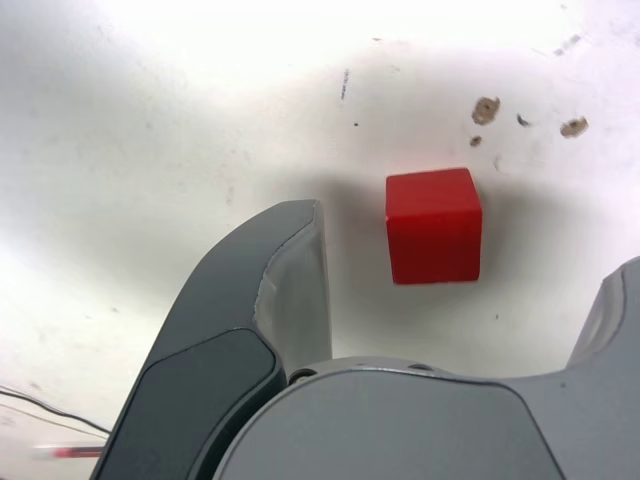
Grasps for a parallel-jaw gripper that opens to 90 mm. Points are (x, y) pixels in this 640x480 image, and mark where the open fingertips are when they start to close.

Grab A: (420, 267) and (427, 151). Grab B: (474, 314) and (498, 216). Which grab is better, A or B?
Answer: A

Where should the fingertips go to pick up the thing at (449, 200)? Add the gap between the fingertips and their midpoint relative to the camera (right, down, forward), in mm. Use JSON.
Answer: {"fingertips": [[367, 221], [493, 209]], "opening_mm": 62, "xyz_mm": [56, -12, 196]}

